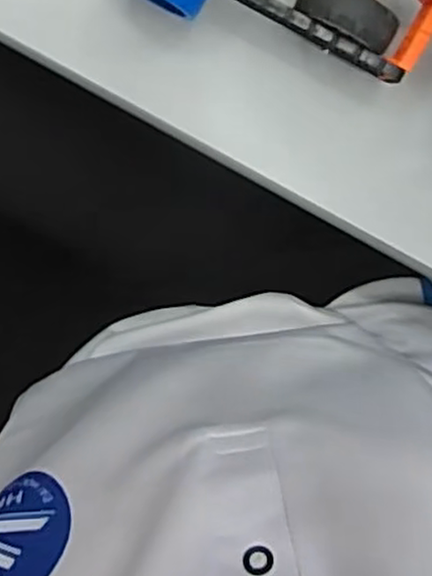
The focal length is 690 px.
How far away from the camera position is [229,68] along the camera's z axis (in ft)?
1.18

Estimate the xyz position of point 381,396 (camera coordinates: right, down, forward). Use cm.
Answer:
(7.4, 4.6, 33.9)

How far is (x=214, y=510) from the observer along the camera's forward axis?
0.944 ft

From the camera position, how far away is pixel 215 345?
404mm

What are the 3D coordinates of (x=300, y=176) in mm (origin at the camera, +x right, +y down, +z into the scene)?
(45, -62, 374)

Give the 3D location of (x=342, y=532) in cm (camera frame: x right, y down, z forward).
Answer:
(4.4, 8.3, 27.3)

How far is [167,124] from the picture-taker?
36.9cm

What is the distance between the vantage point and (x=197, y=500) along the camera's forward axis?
292 millimetres

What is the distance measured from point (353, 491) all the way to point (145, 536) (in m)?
0.08

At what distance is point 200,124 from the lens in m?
0.37

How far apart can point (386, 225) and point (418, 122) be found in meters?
0.06

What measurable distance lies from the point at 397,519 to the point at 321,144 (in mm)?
184

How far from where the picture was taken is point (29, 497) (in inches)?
11.51

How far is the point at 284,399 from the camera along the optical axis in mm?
339

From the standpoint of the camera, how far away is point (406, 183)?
1.224 ft
